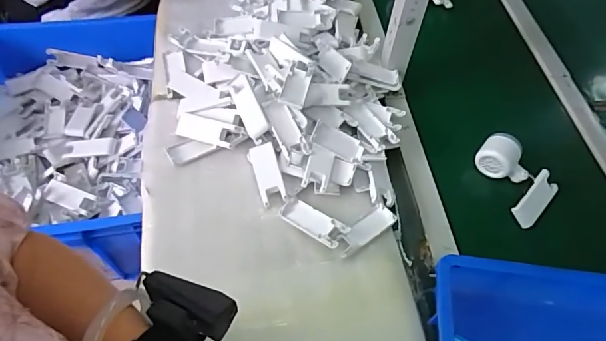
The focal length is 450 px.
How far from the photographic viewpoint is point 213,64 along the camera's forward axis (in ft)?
2.44

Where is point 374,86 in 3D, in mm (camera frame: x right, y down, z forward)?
(124, -144, 769)

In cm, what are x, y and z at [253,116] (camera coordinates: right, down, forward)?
(-7.8, -8.6, 70.3)

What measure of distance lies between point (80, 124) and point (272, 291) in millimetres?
584

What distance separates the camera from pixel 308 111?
0.71 metres

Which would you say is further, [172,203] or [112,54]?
[112,54]

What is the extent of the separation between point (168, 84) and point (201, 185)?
0.21 meters

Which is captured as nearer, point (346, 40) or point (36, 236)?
point (36, 236)

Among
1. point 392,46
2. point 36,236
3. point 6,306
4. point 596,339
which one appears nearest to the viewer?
point 6,306

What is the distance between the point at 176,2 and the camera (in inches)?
36.11

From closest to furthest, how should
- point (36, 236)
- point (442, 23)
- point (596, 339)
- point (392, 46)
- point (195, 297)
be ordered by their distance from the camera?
point (195, 297) < point (36, 236) < point (596, 339) < point (392, 46) < point (442, 23)

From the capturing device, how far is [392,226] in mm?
655

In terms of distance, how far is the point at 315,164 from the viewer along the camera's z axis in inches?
26.70

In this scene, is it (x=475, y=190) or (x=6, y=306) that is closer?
(x=6, y=306)

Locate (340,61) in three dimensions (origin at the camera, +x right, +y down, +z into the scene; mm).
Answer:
(62, -180, 738)

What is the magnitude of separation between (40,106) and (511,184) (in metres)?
0.94

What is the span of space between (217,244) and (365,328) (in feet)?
0.77

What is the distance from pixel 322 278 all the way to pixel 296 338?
8.3 centimetres

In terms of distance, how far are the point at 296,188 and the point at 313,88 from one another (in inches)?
6.57

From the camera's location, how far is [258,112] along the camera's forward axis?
2.298 feet

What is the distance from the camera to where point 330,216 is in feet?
2.13

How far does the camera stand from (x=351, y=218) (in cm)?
65.6

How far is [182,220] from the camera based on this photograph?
2.149 ft
